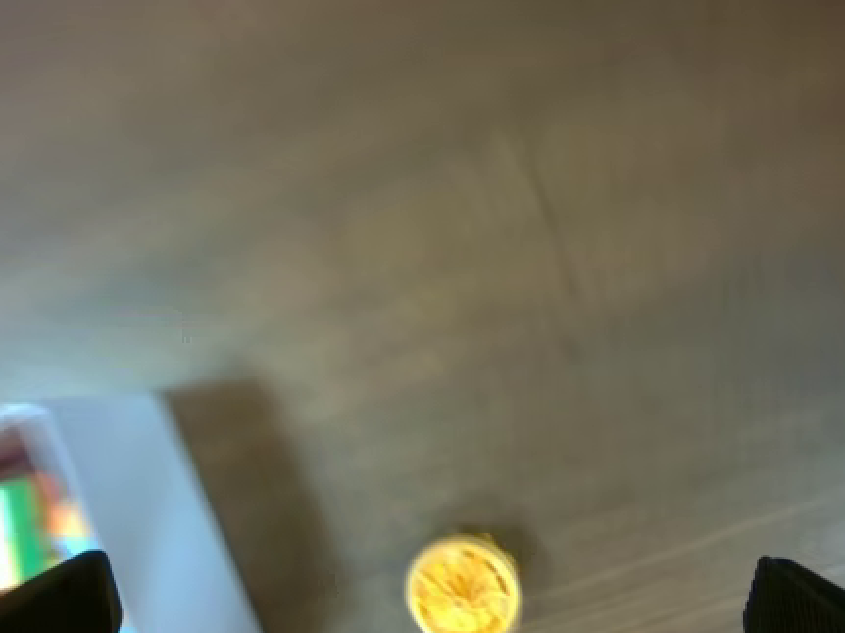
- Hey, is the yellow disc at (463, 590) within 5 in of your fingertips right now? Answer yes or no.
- No.
